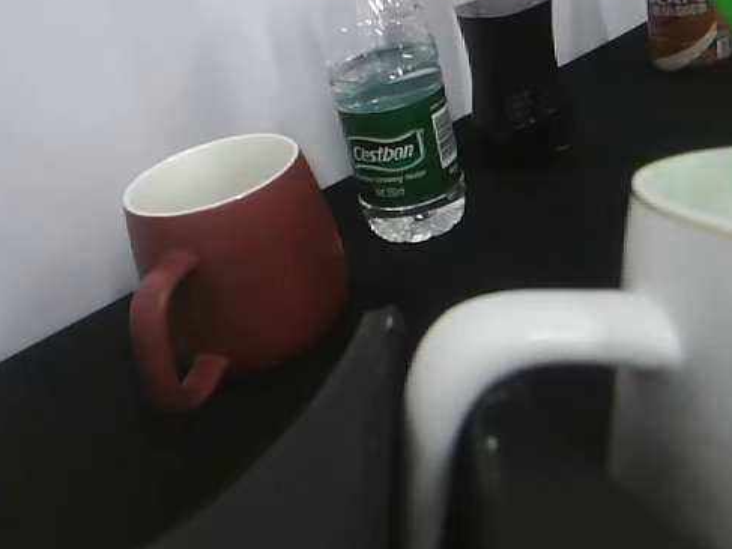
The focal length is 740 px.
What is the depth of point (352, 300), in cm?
19.3
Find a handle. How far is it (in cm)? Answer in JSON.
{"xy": [145, 319], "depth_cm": 15.2}
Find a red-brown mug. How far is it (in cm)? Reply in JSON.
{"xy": [235, 241], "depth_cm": 16.3}
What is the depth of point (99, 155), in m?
0.220
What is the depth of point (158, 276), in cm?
15.7
